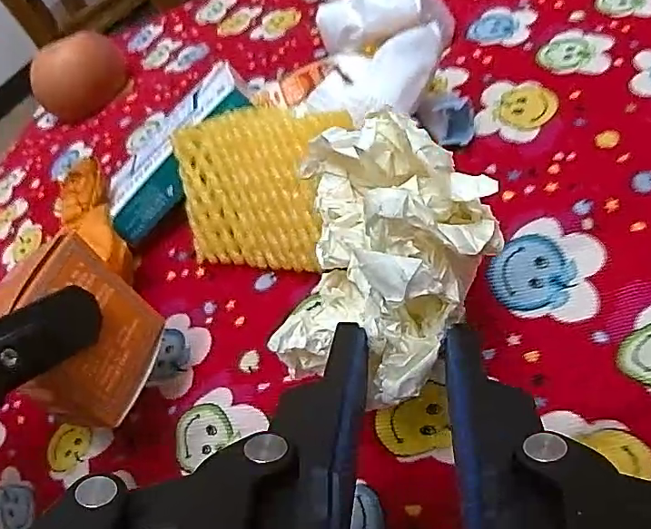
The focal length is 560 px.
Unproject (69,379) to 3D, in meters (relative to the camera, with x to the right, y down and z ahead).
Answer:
(-0.078, 0.036, 0.155)

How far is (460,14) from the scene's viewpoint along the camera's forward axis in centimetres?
28.4

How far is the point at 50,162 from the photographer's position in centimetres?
36.9

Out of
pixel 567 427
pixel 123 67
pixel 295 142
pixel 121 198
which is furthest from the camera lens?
pixel 123 67

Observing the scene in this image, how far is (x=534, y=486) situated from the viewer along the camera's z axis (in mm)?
74

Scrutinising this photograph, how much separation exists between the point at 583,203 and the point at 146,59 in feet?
1.219

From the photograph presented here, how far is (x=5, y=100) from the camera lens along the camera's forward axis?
2216 millimetres

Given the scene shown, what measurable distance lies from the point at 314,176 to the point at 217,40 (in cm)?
28.1

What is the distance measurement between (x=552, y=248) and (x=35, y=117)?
46.1 centimetres

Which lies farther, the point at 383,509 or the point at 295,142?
the point at 295,142

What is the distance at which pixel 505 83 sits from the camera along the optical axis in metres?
0.232

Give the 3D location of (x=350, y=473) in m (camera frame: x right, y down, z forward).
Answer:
(0.003, 0.033, 0.083)

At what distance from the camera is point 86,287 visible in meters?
0.165

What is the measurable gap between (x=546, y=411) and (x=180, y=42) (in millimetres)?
388

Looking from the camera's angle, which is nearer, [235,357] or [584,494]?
[584,494]

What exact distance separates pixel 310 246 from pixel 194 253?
0.071m

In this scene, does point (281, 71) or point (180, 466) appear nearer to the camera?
point (180, 466)

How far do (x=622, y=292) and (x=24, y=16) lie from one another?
4.612 ft

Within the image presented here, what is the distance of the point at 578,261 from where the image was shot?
0.555 feet

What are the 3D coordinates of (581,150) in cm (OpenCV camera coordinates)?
(9.7, -4.3, 19.5)

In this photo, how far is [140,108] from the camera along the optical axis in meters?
0.360

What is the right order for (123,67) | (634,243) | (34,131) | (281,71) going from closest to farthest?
(634,243), (281,71), (123,67), (34,131)

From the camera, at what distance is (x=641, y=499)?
6.6cm
